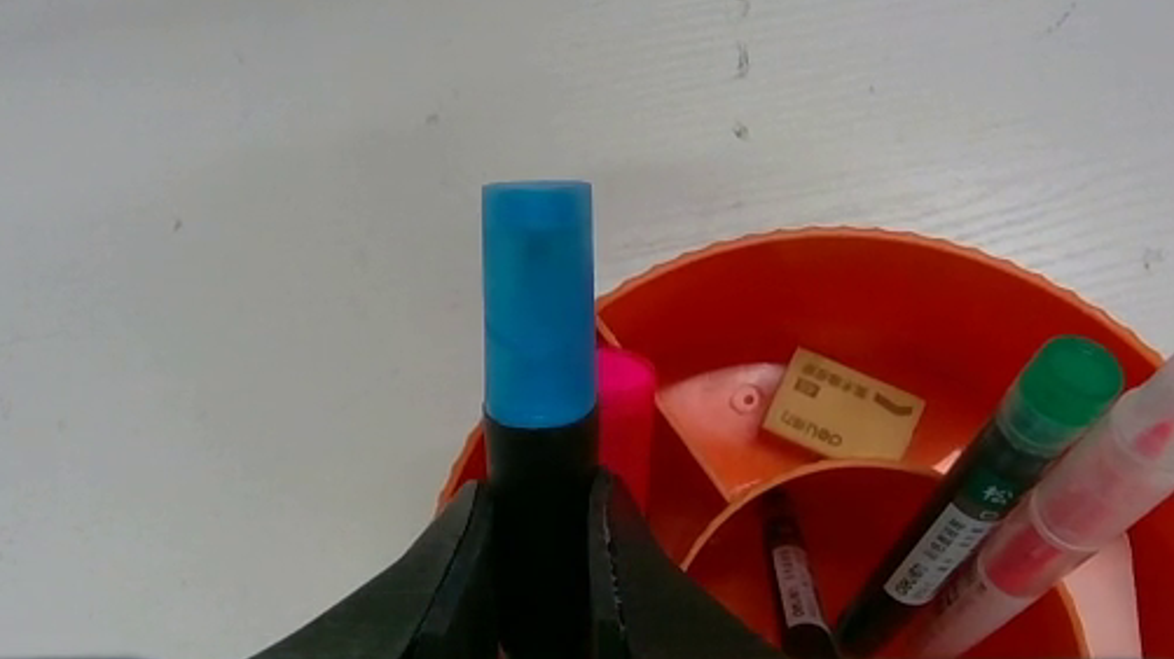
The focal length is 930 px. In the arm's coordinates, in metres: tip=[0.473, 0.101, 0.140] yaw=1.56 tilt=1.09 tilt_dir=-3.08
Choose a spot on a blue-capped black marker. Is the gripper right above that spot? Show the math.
Blue-capped black marker: at (541, 419)
Spot straight below the gripper: (547, 497)
Gap right in the image ≈ 0.004 m
Gap up in the image ≈ 0.008 m
Image right, in the arm's axes = (cos(yaw), sin(yaw)) = (cos(1.56), sin(1.56)) = (0.011, 1.000)
Image up, in the arm's axes = (-sin(yaw), cos(yaw)) = (-1.000, 0.011)
Move = gap right × image right + gap up × image up = 0.004 × (0.011, 1.000) + 0.008 × (-1.000, 0.011) = (-0.008, 0.004) m
Goal = tip + move = (0.473, 0.101) + (-0.008, 0.004) = (0.465, 0.105) m
Distance to move = √((-0.008)² + 0.004²) = 0.009 m
Lined up (within 0.02 m)? 0.009 < 0.02, so yes
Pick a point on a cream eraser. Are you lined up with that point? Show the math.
Cream eraser: at (845, 407)
Spot straight below the gripper: (547, 497)
Gap right in the image ≈ 0.059 m
Gap up in the image ≈ 0.026 m
Image right, in the arm's axes = (cos(yaw), sin(yaw)) = (cos(1.56), sin(1.56)) = (0.011, 1.000)
Image up, in the arm's axes = (-sin(yaw), cos(yaw)) = (-1.000, 0.011)
Move = gap right × image right + gap up × image up = 0.059 × (0.011, 1.000) + 0.026 × (-1.000, 0.011) = (-0.025, 0.059) m
Goal = tip + move = (0.473, 0.101) + (-0.025, 0.059) = (0.448, 0.160) m
Distance to move = √((-0.025)² + 0.059²) = 0.064 m
Lined up (within 0.02 m)? 0.064 ≥ 0.02, so no
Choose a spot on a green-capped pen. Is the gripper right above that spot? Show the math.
Green-capped pen: at (985, 489)
Spot straight below the gripper: (547, 497)
Gap right in the image ≈ 0.062 m
Gap up in the image ≈ -0.002 m
Image right, in the arm's axes = (cos(yaw), sin(yaw)) = (cos(1.56), sin(1.56)) = (0.011, 1.000)
Image up, in the arm's axes = (-sin(yaw), cos(yaw)) = (-1.000, 0.011)
Move = gap right × image right + gap up × image up = 0.062 × (0.011, 1.000) + (-0.002) × (-1.000, 0.011) = (0.003, 0.062) m
Goal = tip + move = (0.473, 0.101) + (0.003, 0.062) = (0.476, 0.163) m
Distance to move = √(0.003² + 0.062²) = 0.062 m
Lined up (within 0.02 m)? 0.062 ≥ 0.02, so no
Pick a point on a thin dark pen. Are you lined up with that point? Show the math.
Thin dark pen: at (791, 569)
Spot straight below the gripper: (547, 497)
Gap right in the image ≈ 0.042 m
Gap up in the image ≈ -0.011 m
Image right, in the arm's axes = (cos(yaw), sin(yaw)) = (cos(1.56), sin(1.56)) = (0.011, 1.000)
Image up, in the arm's axes = (-sin(yaw), cos(yaw)) = (-1.000, 0.011)
Move = gap right × image right + gap up × image up = 0.042 × (0.011, 1.000) + (-0.011) × (-1.000, 0.011) = (0.011, 0.042) m
Goal = tip + move = (0.473, 0.101) + (0.011, 0.042) = (0.484, 0.143) m
Distance to move = √(0.011² + 0.042²) = 0.043 m
Lined up (within 0.02 m)? 0.043 ≥ 0.02, so no
